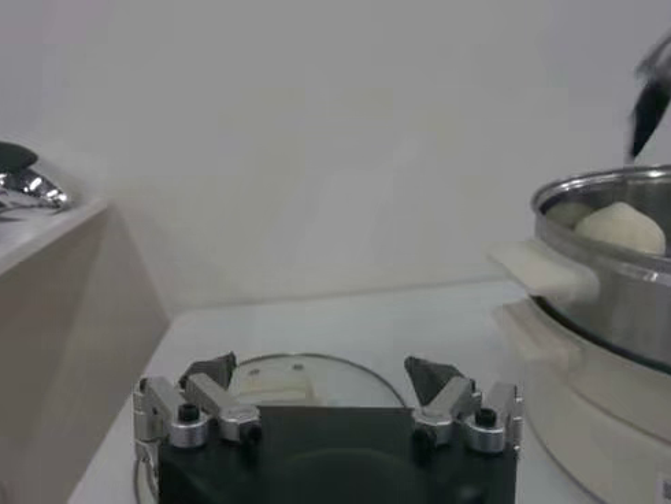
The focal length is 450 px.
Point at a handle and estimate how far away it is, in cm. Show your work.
Location: (553, 277)
Opposite edges: (498, 246), (592, 299)
Span in pixels = sqrt((592 - 498)^2 + (299 - 246)^2) = 108 px
True span: about 8.1 cm
Depth = focal length * true span / span in pixels = 450 * 8.1 / 108 = 33.8 cm
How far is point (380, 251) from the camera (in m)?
0.724
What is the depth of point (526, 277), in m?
0.322
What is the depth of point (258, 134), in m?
0.665
